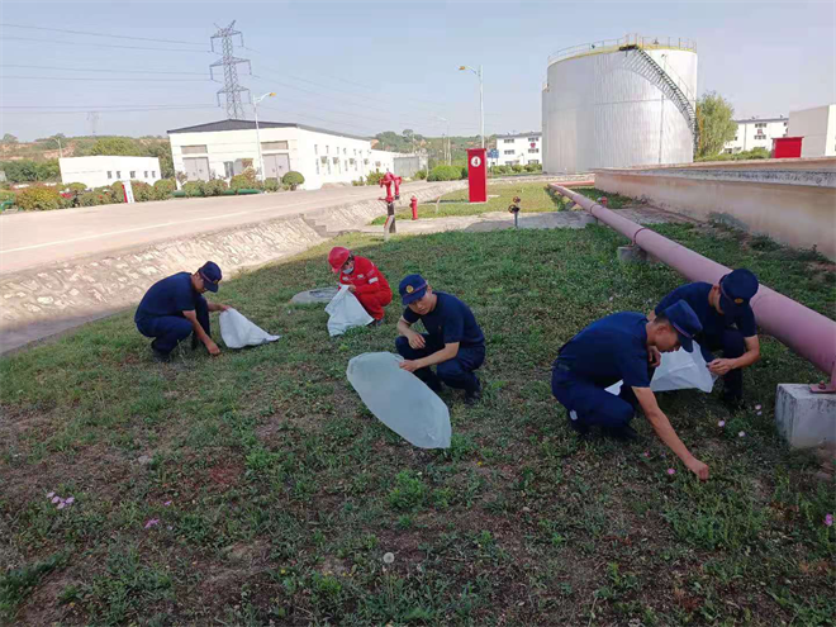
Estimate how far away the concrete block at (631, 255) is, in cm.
754.7
